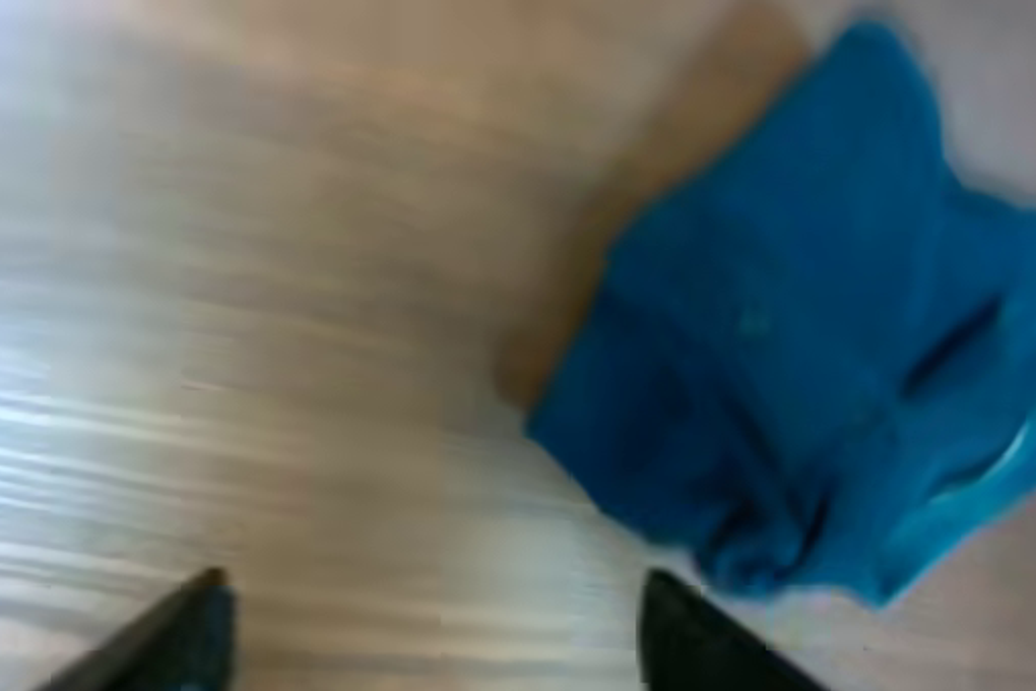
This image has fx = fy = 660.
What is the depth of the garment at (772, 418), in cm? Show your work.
Real size ≈ 22.6 cm
Edge pixels: (650, 538), (998, 199)
Size in the image = √((998 − 650)² + (538 − 199)²) = 486 px
Distance = focal length × real size / size in the image = 660 × 22.6 / 486 = 30.7 cm
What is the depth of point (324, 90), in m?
0.23
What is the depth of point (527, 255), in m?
0.28
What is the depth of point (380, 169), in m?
0.25
